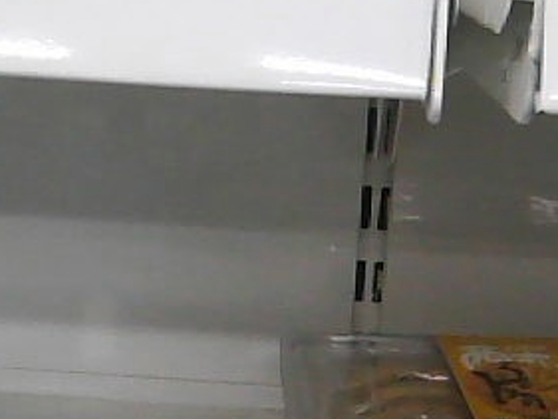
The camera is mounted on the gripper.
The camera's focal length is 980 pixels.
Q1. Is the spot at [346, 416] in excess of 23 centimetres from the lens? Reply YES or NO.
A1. YES

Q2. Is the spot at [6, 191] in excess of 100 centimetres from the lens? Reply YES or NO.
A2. NO

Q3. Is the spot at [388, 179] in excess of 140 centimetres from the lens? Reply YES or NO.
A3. NO

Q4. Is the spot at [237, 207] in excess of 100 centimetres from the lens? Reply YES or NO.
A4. NO

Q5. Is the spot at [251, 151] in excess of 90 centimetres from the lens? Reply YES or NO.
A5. NO

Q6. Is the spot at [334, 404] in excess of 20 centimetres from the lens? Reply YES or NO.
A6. YES

